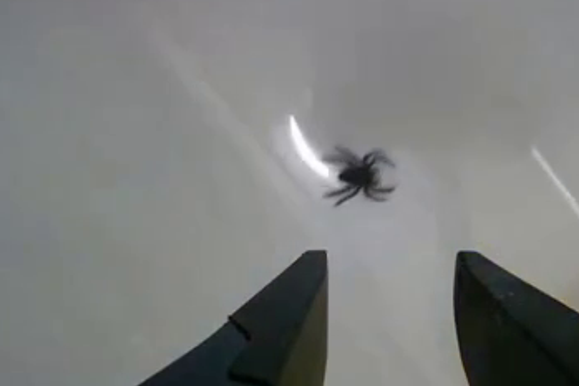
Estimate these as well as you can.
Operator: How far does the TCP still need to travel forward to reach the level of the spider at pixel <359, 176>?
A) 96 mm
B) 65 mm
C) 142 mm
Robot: C
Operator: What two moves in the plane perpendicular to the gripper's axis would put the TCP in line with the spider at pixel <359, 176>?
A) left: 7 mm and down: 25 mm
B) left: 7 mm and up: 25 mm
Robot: A
